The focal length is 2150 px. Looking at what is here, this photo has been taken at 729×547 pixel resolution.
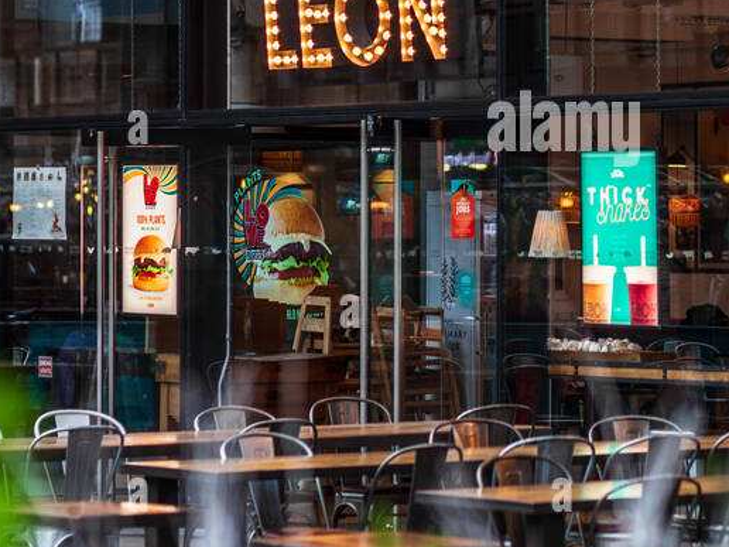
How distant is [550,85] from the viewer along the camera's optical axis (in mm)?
11561

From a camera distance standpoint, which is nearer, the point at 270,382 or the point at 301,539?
the point at 301,539

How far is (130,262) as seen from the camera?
1427 cm

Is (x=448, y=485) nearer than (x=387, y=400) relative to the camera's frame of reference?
Yes

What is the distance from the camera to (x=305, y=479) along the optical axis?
10.6m

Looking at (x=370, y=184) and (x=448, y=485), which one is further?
(x=370, y=184)

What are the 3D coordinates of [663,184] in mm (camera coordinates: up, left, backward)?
(470, -1581, -11330)

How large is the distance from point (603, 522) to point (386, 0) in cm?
471

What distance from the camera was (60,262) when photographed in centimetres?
1476

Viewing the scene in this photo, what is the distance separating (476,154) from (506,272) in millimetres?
866

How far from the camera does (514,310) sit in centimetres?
1181

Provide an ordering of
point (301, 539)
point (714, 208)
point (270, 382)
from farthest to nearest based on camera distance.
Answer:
point (270, 382) > point (714, 208) > point (301, 539)

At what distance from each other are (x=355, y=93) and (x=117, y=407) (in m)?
2.98

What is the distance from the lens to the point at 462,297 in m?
12.5

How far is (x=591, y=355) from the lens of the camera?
1167cm

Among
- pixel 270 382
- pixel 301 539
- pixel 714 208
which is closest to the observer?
pixel 301 539

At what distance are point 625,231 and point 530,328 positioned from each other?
0.83 m

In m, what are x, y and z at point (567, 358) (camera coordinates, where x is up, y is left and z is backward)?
(-0.46, -1.10, -11.72)

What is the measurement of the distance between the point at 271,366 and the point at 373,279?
1139 mm

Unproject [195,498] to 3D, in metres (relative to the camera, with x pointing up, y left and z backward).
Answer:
(-0.95, 0.71, -9.27)

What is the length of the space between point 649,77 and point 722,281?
1.22 m

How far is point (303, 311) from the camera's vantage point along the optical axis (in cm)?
1361

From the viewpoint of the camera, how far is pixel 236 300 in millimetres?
13852
